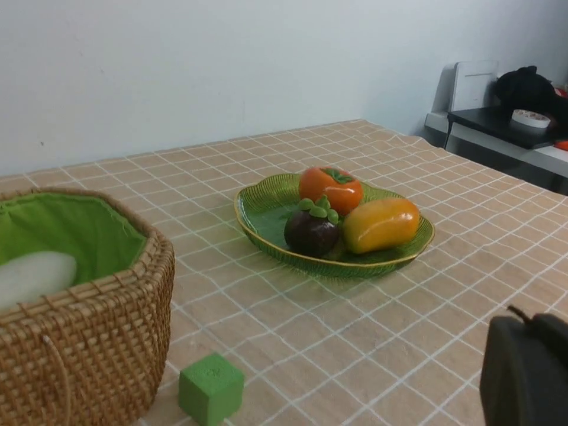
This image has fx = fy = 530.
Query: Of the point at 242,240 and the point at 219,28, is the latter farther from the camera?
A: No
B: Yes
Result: B
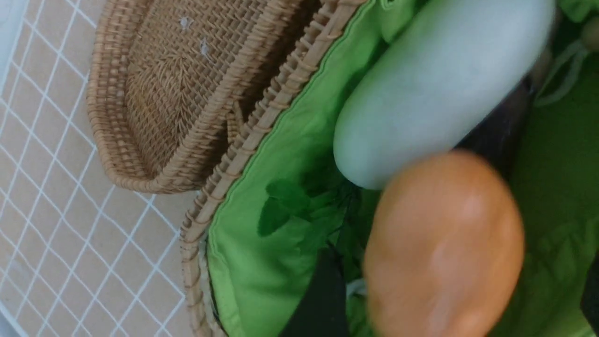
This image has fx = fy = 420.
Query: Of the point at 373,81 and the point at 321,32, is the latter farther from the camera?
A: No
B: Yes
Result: A
